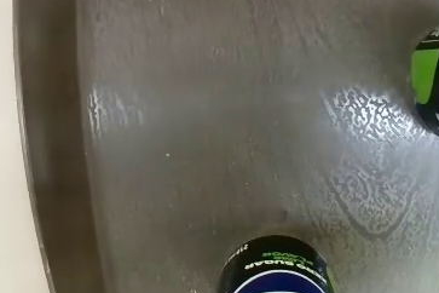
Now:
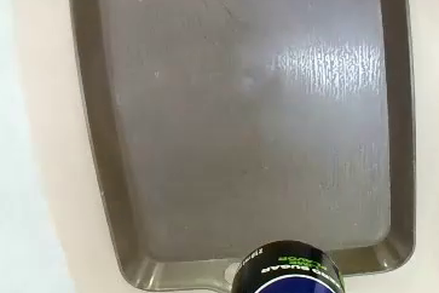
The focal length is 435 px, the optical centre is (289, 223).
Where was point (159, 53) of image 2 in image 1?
[200, 257]
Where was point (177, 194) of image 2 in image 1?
out of view
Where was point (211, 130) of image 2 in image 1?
out of view
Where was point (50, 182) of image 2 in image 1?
out of view
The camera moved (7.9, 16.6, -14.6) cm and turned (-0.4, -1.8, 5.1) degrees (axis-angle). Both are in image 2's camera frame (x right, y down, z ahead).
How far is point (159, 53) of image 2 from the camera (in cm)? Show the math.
Match in image 1: (200, 257)
Lens distortion: too large to triangulate
Depth ≈ 35.2 cm
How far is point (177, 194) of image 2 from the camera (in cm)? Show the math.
Match in image 1: out of view, so can't triangulate
Depth ≈ 40.2 cm
